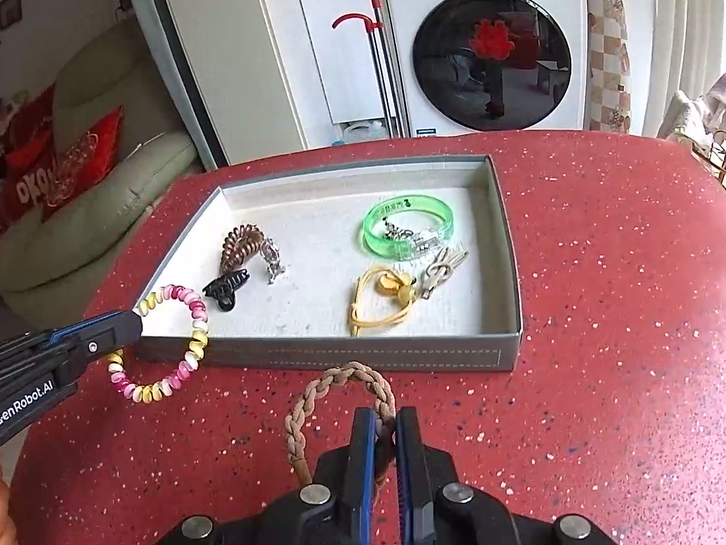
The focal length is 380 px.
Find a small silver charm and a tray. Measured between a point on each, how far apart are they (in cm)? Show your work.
Small silver charm: at (268, 251), depth ≈ 29.9 cm
Tray: at (293, 321), depth ≈ 27.5 cm
Gap in the image plane ≈ 6.3 cm
Depth gap = 29.9 - 27.5 = 2.4 cm
Straight-line distance = √(gap in the image plane² + depth gap²) = √(6.3² + 2.4²) = 6.7 cm
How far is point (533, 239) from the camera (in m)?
0.292
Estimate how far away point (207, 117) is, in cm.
91.9
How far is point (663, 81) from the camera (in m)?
0.721
